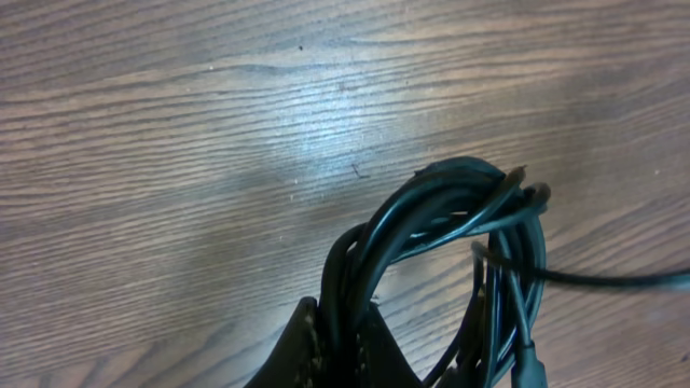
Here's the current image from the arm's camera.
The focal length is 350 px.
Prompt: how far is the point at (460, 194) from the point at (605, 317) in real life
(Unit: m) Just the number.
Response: 0.266

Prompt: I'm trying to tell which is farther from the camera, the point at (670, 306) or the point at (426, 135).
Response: point at (670, 306)

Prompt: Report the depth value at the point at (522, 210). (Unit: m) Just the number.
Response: 0.111

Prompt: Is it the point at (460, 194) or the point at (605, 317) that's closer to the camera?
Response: point at (460, 194)

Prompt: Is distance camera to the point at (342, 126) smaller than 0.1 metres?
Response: No

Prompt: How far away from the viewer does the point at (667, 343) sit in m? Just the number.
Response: 0.289

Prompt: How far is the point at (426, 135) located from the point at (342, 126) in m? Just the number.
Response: 0.059

